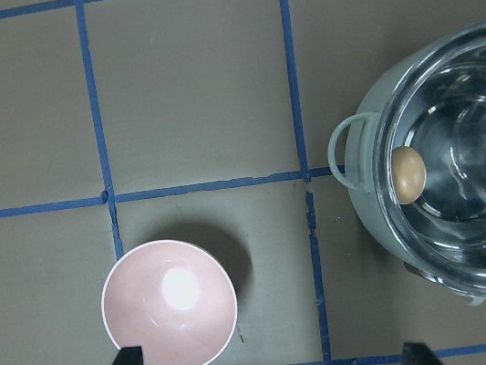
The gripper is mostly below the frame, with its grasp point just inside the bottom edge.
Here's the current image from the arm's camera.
Would the gripper still be short of the tan egg @ column 408, row 165 after advancing 60cm in the direction it points?
Answer:
no
Estimate the straight-line distance from the gripper tips to the bowl @ column 168, row 300.
Answer:
about 38.0cm
hmm, the tan egg @ column 408, row 165... left of my hand or right?
Answer:
right
Quick one: in the hand's frame, is the tan egg @ column 408, row 165 up or down from the tool line, and how far?
Answer:
up 6.6cm
